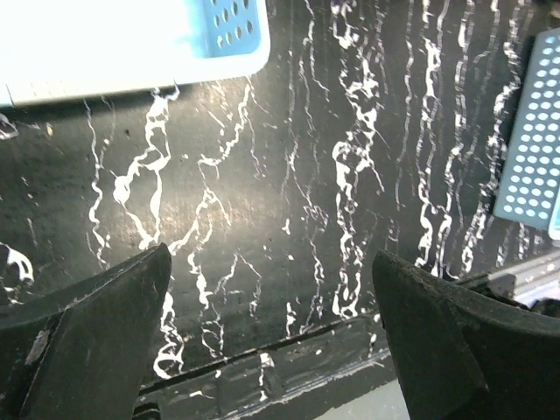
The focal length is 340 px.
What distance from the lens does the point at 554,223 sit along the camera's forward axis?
45.5 cm

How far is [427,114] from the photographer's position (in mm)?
414

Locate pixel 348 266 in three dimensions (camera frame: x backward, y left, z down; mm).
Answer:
(-406, -89, 64)

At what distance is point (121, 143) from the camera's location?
262mm

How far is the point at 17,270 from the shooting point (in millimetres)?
247

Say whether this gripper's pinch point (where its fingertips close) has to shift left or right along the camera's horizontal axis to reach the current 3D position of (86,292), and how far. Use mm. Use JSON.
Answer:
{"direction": "left", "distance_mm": 48}

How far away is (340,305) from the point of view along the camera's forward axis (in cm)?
41.4

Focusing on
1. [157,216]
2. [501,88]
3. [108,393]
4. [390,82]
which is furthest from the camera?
[501,88]

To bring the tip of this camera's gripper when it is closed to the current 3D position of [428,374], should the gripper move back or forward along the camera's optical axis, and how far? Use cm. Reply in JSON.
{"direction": "back", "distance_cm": 5.5}

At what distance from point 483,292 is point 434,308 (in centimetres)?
55.8

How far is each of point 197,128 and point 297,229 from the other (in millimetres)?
145

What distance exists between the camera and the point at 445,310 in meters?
0.09

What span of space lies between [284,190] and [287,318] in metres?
0.14

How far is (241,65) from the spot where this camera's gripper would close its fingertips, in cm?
12.4

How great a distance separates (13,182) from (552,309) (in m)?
0.63

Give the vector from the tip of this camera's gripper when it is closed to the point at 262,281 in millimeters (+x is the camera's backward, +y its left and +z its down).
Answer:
(-202, 10, 51)

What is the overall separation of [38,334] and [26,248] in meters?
0.23

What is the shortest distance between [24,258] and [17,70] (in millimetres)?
130

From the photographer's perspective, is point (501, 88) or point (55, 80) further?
point (501, 88)

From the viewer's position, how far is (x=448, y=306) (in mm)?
85

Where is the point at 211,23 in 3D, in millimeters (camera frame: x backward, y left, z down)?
(-262, 48, -146)

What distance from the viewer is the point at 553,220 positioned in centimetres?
45.2

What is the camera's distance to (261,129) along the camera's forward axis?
315 millimetres

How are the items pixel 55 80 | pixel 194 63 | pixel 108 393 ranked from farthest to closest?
pixel 194 63, pixel 55 80, pixel 108 393

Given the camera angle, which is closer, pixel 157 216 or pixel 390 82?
pixel 157 216

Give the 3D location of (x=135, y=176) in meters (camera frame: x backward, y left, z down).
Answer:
(-0.272, 0.110, -0.029)

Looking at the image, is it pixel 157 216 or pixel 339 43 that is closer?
pixel 157 216
